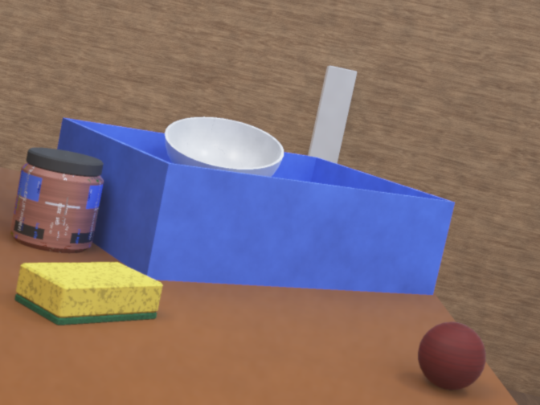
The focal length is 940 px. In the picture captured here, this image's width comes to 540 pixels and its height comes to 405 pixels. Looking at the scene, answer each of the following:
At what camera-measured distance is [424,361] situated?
2.557 feet

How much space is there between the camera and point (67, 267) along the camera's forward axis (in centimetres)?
80.1

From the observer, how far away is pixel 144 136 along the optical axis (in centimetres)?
124.3

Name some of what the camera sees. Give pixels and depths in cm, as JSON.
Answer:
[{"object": "bowl", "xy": [222, 145], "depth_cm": 123.9}, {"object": "ball", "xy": [452, 355], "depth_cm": 76.5}, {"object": "jar", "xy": [57, 201], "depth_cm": 97.3}, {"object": "sponge", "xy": [87, 292], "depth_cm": 75.9}]

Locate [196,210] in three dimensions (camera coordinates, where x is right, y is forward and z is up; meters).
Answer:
(-0.075, 0.967, -0.008)

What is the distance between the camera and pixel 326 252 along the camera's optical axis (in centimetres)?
107.1

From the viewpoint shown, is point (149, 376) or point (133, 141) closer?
point (149, 376)

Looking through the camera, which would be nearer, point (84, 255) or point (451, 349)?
point (451, 349)

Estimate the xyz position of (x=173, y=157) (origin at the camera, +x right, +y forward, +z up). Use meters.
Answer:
(-0.115, 1.133, 0.055)

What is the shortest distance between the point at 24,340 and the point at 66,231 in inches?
11.60

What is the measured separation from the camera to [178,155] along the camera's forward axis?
1.122m

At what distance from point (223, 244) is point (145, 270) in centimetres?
8.9

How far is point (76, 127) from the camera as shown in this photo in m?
1.143

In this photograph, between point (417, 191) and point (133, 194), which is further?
point (417, 191)

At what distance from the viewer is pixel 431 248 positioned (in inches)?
45.56

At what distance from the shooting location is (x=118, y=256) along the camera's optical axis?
101.2 cm

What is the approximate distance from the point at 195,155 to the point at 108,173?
0.620 ft

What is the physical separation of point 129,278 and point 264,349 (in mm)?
131
